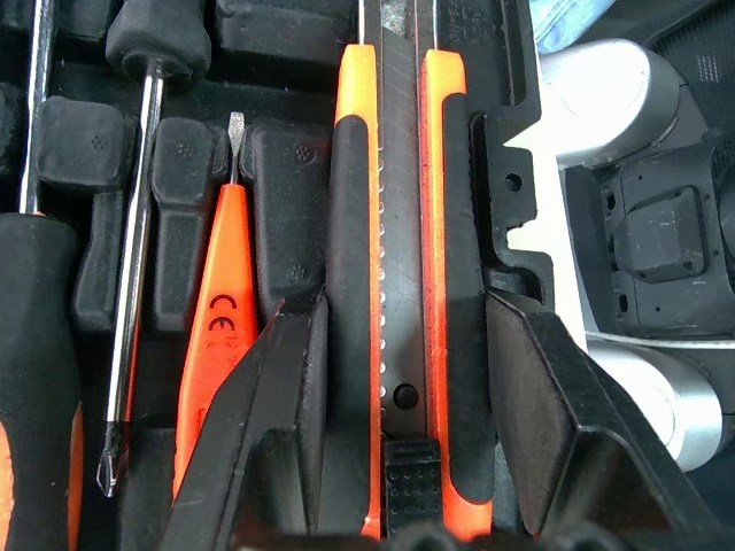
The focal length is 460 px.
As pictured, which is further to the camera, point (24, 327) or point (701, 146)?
point (701, 146)

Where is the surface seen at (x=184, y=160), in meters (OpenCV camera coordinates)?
(-0.041, -0.026, 0.102)

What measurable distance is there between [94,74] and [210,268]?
61mm

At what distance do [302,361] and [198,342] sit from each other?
31 millimetres

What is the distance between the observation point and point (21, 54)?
105 millimetres

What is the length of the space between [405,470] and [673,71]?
1.210 ft

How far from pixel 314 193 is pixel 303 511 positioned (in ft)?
0.217

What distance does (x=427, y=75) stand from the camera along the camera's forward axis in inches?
4.68

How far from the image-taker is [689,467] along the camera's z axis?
0.282m

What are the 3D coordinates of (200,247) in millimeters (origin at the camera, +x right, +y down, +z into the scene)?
(-37, -7, 102)

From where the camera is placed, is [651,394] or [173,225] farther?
[651,394]

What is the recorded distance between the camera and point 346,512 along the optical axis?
0.091m

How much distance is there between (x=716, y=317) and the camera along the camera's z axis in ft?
0.908

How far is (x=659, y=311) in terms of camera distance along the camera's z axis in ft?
1.015

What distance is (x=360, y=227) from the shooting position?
0.346ft

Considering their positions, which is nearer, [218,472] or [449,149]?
[218,472]

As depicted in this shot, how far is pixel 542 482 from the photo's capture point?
0.070m

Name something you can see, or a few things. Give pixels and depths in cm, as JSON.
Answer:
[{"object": "orange-black utility knife", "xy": [396, 288], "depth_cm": 10.8}, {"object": "small orange tester pen", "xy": [219, 333], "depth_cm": 9.6}]
